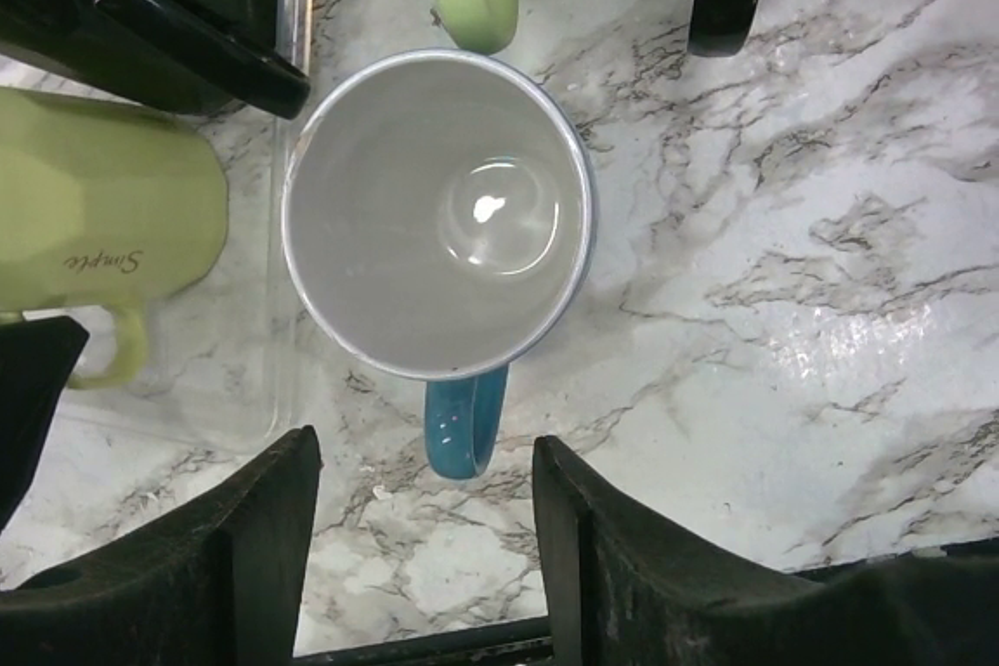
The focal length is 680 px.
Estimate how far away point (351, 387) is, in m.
0.300
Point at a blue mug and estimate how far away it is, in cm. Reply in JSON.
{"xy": [436, 214], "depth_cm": 27.3}
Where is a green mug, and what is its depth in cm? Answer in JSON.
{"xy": [63, 205], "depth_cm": 22.1}
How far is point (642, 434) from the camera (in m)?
0.271
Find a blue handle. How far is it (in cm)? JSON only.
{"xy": [462, 422], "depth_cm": 19.8}
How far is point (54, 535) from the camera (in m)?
0.365
